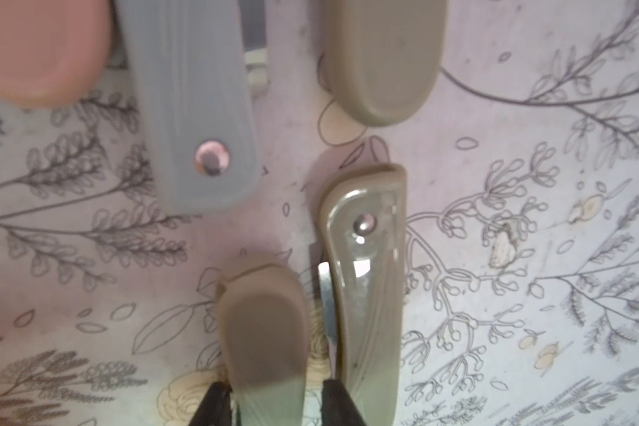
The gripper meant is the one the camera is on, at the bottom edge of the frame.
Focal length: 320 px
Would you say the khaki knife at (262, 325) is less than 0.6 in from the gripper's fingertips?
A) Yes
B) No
B

